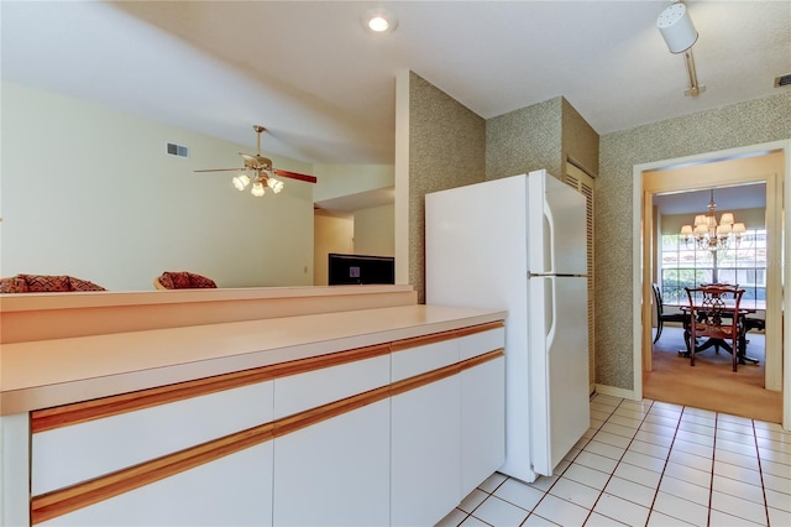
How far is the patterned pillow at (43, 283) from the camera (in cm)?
190.2
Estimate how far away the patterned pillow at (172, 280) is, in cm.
311.5
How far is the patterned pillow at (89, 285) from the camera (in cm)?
208.8
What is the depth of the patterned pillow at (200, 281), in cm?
339.1
